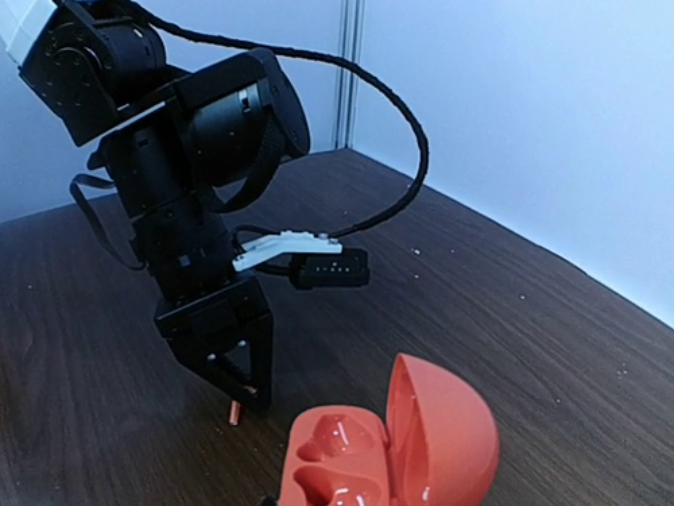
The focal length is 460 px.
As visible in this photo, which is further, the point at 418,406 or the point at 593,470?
the point at 593,470

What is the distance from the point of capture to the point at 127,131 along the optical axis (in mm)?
243

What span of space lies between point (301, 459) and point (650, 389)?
432 mm

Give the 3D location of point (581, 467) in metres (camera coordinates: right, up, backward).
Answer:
(0.189, -0.161, -0.288)

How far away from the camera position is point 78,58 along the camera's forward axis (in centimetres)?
20.6

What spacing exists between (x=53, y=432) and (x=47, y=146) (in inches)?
19.43

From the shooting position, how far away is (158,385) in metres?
0.332

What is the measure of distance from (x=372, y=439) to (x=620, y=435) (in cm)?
34.6

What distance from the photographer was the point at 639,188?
47.9cm

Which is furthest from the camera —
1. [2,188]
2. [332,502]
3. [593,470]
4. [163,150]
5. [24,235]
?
[2,188]

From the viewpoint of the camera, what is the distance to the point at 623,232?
1.666 ft

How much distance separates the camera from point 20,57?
0.680 ft

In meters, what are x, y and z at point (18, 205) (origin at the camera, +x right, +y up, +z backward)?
(-0.501, 0.080, -0.598)

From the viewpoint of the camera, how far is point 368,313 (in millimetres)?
436

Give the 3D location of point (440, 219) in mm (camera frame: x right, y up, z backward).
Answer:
(146, 48, -636)

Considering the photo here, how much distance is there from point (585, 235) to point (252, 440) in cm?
49.5

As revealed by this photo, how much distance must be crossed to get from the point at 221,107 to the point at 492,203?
52.9cm

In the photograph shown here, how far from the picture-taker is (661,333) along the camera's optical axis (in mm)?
439

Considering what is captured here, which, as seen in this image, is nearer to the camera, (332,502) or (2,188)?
(332,502)

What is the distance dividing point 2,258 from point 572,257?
748 millimetres

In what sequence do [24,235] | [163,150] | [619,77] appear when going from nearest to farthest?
[163,150] < [619,77] < [24,235]

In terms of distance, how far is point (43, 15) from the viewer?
0.196m

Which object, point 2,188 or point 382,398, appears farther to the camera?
point 2,188
